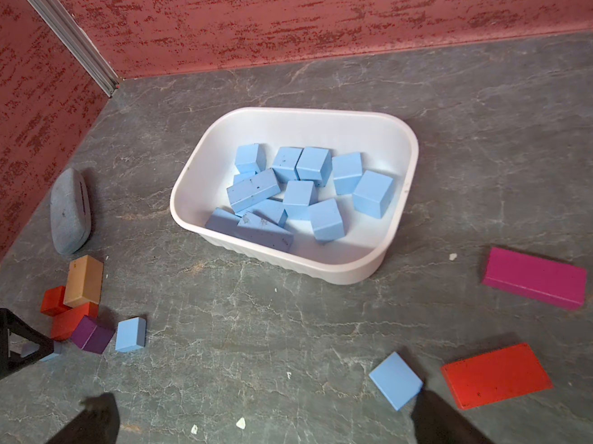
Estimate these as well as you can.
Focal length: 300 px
<question>Seen by the camera, which item is not farther left, the blue block at x=398, y=382 or the yellow block at x=85, y=270?
[A] the yellow block
[B] the blue block</question>
<answer>B</answer>
<question>Pulled directly away from the camera, would the yellow block at x=85, y=270 lead the way ahead of the magenta brick at x=548, y=281?
[A] no
[B] yes</question>
<answer>B</answer>
<question>If objects are stored in an array ordered by image column, with index 0 at the left, which gets index 0: the blue block at x=398, y=382 or the magenta brick at x=548, y=281?
[A] the blue block
[B] the magenta brick</question>
<answer>A</answer>
<question>Suppose both were swapped for identical balls at the same spots. Which ball would appear tinier, the yellow block at x=85, y=270 or the blue block at x=398, y=382?
[A] the blue block
[B] the yellow block</question>
<answer>B</answer>
<question>Reading the photo left to right like a line of English text, do you come to the yellow block at x=85, y=270 before or after the photo's centre?
[A] after
[B] before</question>
<answer>B</answer>
<question>If the robot's leftward approach in the camera view was meant to end in line with the magenta brick at x=548, y=281, which error did it make, stopped short or overshot?
[A] stopped short
[B] overshot</question>
<answer>B</answer>
